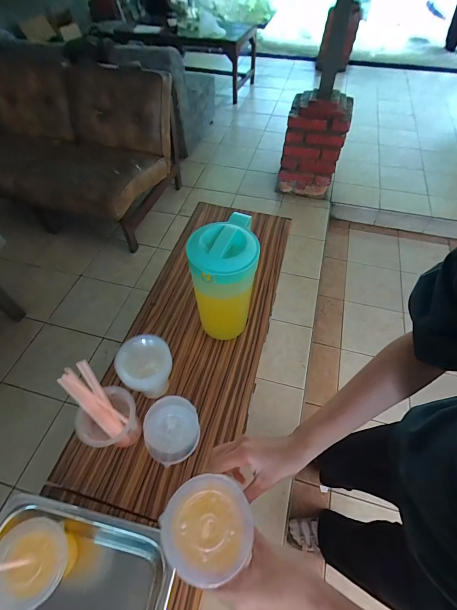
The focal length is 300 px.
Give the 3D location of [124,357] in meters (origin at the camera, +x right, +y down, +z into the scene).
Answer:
(-0.173, 0.087, 0.507)

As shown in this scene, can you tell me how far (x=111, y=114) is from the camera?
1369 millimetres

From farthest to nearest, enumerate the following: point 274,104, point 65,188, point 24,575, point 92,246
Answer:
point 274,104 > point 92,246 > point 65,188 > point 24,575

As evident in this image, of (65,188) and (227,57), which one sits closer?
(65,188)

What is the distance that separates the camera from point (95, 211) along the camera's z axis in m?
1.345

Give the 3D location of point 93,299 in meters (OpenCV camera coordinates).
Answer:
(-0.646, -0.025, 1.453)

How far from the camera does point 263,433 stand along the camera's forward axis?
106.5 centimetres

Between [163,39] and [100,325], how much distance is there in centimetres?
206.5

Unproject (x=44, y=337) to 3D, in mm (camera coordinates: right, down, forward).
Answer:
(-818, 145, 1352)

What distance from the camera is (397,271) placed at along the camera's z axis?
5.423 ft

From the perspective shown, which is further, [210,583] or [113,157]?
[113,157]

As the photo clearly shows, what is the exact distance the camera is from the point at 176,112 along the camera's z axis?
5.458 feet

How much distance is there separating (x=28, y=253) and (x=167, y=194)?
0.817 meters

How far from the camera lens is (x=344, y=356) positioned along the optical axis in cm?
138.9

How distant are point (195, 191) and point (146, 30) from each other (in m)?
1.248

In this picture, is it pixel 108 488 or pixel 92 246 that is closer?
pixel 108 488

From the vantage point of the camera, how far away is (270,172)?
1995mm

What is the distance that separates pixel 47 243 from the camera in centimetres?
164.2

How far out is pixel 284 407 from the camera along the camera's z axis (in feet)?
3.751

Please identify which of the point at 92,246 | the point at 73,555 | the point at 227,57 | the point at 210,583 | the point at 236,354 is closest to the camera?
the point at 210,583

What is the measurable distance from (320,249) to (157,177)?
0.957 metres

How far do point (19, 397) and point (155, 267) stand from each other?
31.76 inches

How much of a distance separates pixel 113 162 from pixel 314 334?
1.193 metres
